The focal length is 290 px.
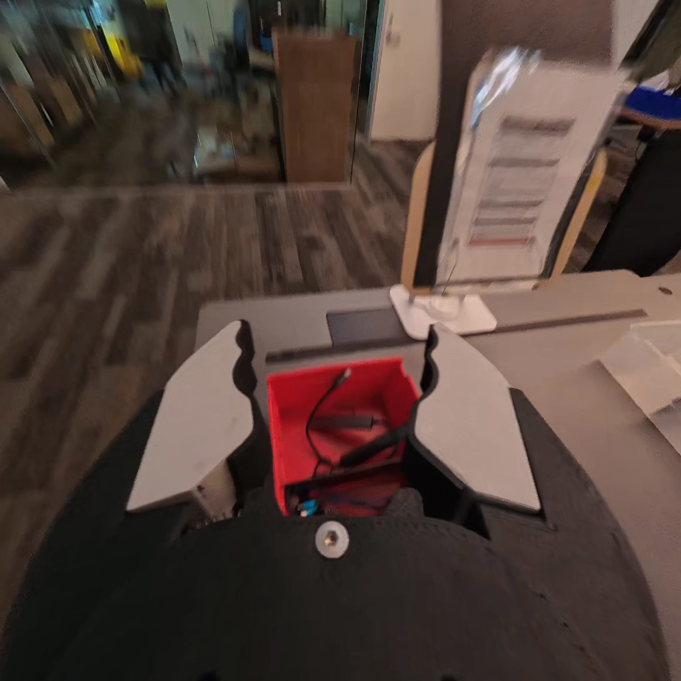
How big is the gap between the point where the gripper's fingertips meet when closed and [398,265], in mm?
1950

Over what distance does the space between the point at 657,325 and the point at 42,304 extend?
2428 mm

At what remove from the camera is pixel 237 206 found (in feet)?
7.613

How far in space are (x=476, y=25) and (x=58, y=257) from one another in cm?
240.1

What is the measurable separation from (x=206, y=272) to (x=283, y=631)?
6.538ft

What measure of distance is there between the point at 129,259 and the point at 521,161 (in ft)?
7.027

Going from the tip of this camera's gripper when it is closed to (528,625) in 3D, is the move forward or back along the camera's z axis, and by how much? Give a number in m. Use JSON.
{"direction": "back", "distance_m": 0.103}

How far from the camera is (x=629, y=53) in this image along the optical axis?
4.030 metres

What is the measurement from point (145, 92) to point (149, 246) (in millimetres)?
4138

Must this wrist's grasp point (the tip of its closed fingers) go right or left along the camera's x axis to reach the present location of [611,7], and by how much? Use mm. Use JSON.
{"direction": "right", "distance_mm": 388}

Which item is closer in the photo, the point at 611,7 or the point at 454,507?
the point at 454,507

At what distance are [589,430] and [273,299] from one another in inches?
26.44

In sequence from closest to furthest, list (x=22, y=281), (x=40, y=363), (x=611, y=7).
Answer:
(x=611, y=7), (x=40, y=363), (x=22, y=281)

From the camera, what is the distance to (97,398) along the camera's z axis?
122.6 cm

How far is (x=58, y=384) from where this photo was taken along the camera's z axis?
4.106ft

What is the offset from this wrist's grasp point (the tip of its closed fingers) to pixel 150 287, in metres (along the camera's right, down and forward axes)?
(-1.113, -0.303, 1.528)

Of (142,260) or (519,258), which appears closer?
(519,258)

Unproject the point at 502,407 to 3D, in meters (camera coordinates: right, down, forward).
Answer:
(0.046, 0.019, 0.081)

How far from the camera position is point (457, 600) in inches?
1.70

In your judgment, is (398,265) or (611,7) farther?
(398,265)

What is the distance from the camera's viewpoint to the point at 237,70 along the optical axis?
4.187 metres

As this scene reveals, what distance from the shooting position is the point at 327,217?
231.6cm

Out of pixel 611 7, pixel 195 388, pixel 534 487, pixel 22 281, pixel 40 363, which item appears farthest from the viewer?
pixel 22 281

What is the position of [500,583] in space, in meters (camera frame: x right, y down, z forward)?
(0.025, 0.038, 0.045)

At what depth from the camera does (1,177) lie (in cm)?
235.0

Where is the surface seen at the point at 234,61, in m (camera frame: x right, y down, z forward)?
(-1.530, -4.012, 4.115)

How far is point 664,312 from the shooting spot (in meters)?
0.745
